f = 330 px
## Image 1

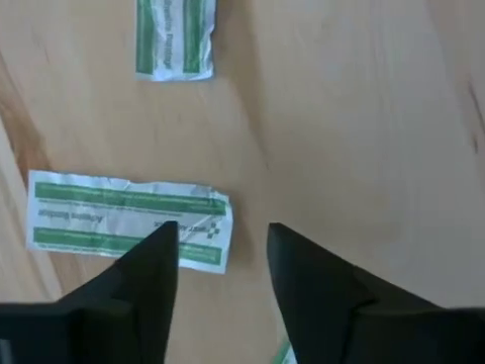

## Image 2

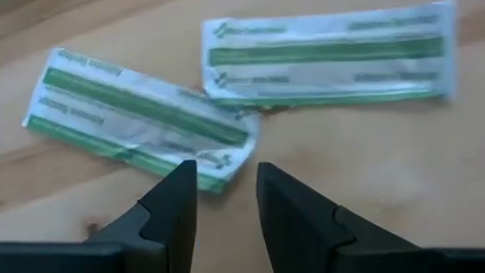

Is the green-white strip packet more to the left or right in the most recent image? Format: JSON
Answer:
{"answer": "left"}
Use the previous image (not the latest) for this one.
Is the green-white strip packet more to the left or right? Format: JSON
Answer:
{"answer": "left"}
